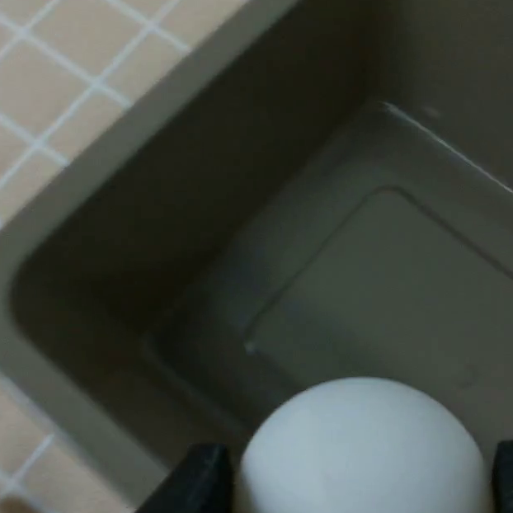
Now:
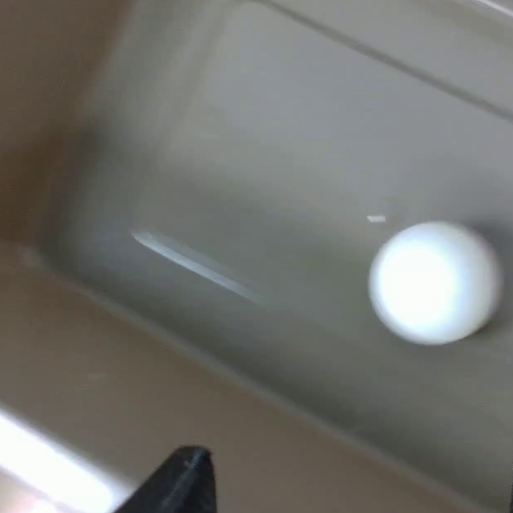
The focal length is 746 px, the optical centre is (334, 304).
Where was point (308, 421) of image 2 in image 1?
out of view
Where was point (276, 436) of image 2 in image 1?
out of view
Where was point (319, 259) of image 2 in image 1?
hidden
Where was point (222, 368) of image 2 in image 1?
hidden
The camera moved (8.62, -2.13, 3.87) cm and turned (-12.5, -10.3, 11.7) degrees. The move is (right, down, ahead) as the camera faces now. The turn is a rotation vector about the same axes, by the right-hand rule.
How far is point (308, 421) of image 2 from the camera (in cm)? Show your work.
Same point in image 1: out of view, so can't triangulate
Depth ≈ 26.7 cm
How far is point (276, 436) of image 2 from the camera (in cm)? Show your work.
Same point in image 1: out of view, so can't triangulate
Depth ≈ 24.4 cm
